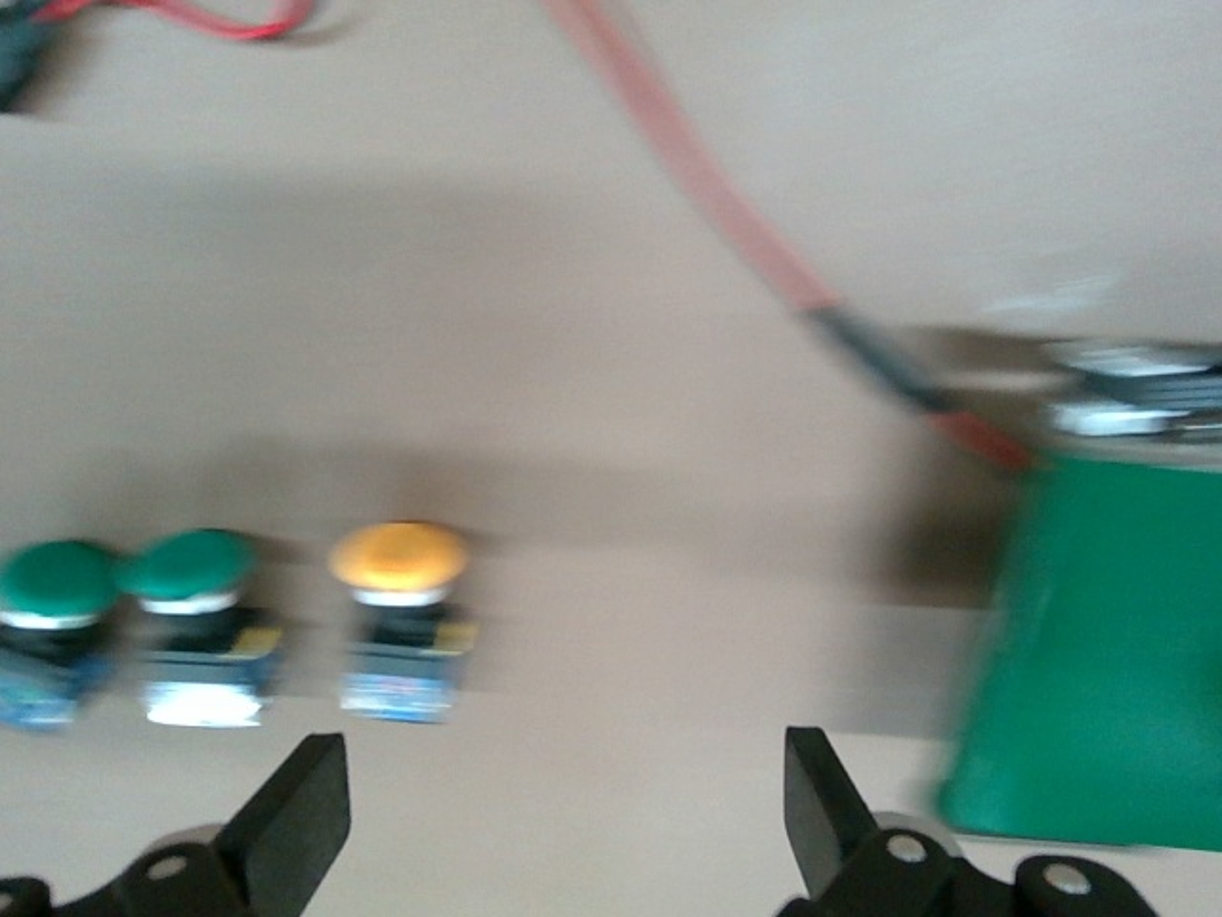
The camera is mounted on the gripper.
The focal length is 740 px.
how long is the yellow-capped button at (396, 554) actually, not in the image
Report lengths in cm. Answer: 5.6 cm end to end.
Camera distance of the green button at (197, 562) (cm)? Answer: It's 27.9 cm away.
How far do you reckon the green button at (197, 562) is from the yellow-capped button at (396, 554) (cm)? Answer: Around 7.8 cm, point to point.
